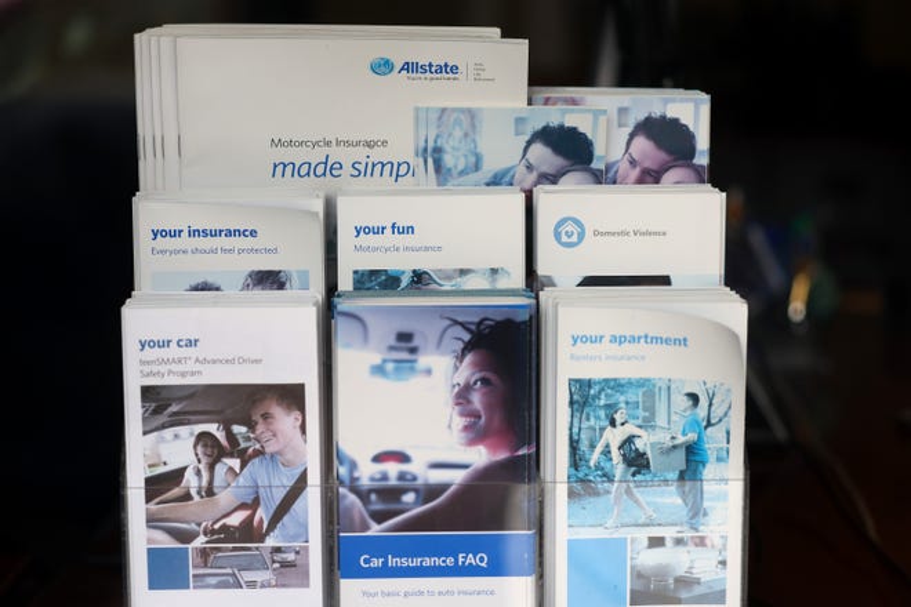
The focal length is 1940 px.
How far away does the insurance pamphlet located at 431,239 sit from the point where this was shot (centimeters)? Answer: 98.1 centimeters
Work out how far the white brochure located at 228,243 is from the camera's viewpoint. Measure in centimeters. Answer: 97.9 centimeters
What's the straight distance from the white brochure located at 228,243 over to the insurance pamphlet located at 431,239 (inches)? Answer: 4.0 inches
